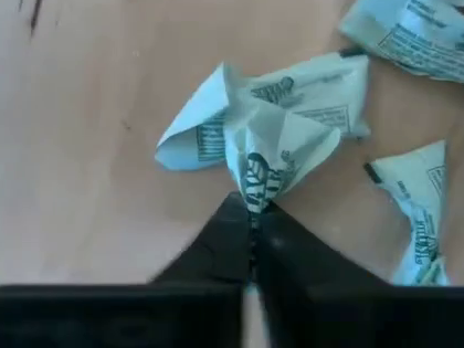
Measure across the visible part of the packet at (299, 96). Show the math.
Physical size ≈ 5.3 cm
Opposite edges: (198, 168), (360, 53)
Apparent size = sqrt((360 - 198)^2 + (168 - 53)^2) = 199 px
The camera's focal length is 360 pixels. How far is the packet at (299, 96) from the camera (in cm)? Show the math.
Depth = focal length * physical size / apparent size = 360 * 5.3 / 199 = 9.6 cm
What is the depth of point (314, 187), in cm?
10.4
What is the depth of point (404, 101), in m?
0.100
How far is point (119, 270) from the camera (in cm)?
10.4
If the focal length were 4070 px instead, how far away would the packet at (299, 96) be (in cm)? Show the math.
Depth = focal length * physical size / apparent size = 4070 * 5.3 / 199 = 108.4 cm
